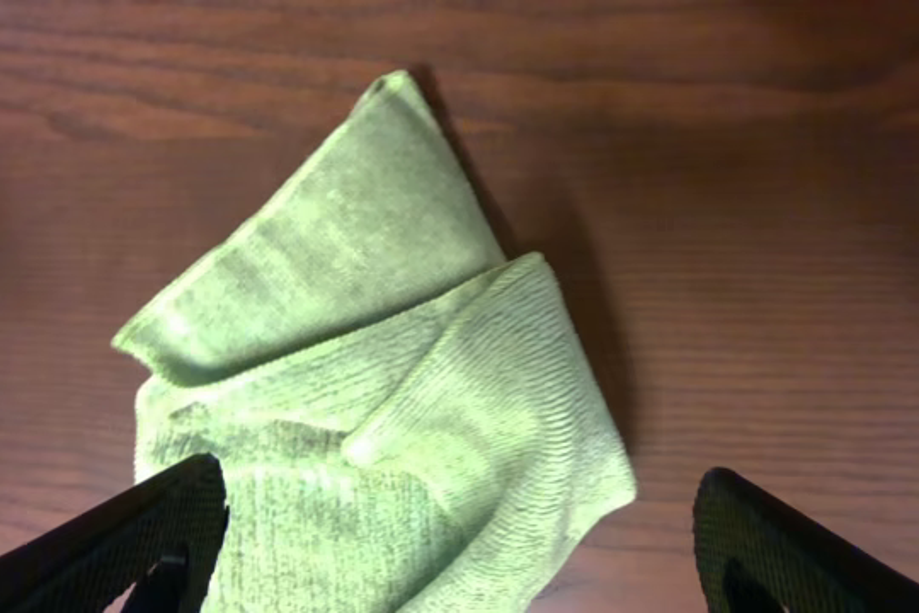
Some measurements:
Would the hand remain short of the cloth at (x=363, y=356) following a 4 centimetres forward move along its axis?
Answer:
Yes.
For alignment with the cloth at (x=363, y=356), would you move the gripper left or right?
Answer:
Left.
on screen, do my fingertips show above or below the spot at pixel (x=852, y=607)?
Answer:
Above.
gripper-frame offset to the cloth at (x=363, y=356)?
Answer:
3.3 centimetres to the left; 2.5 centimetres down; 9.5 centimetres forward.
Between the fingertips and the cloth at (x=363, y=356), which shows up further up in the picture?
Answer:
The cloth at (x=363, y=356).
